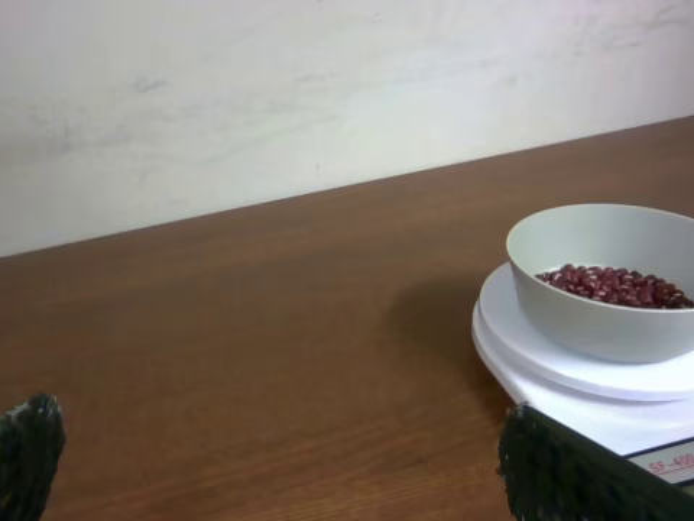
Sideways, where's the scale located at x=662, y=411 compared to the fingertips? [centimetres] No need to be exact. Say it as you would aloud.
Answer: right twenty centimetres
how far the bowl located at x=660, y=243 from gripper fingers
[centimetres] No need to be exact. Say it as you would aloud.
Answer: thirty-two centimetres
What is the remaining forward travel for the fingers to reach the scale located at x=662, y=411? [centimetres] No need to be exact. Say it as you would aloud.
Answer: twelve centimetres
